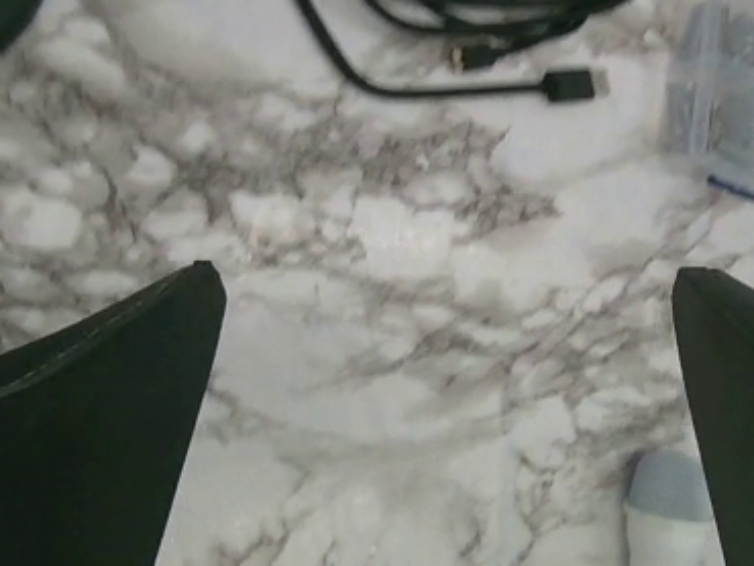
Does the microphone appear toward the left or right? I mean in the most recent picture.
Right.

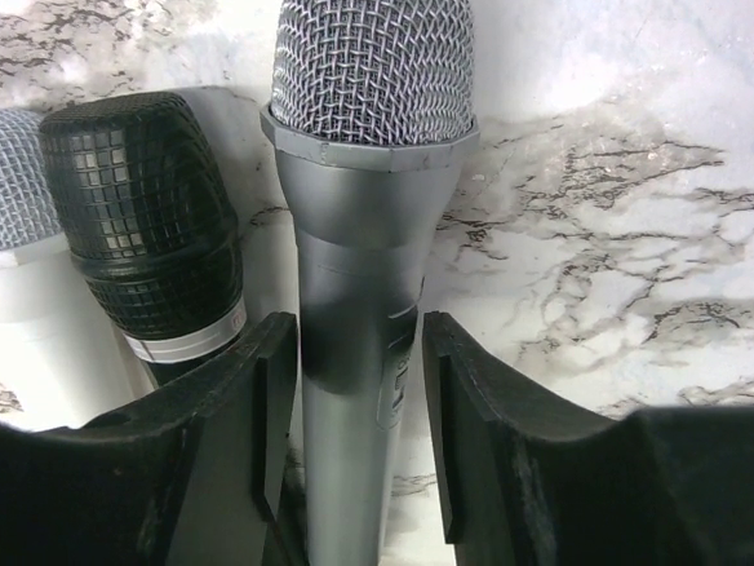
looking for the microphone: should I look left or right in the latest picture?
Left.

